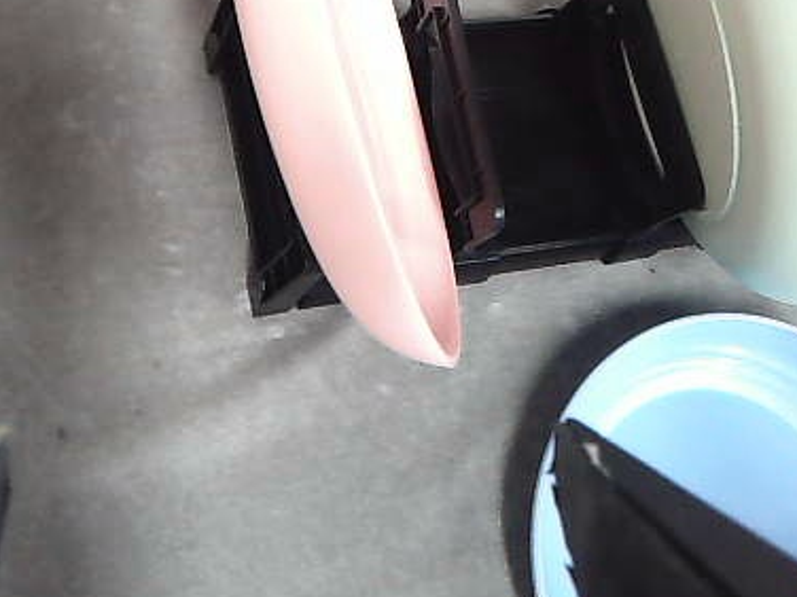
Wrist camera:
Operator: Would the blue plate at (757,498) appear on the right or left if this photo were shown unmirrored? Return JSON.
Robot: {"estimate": "right"}
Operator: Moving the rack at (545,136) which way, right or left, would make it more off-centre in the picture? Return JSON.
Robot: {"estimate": "right"}
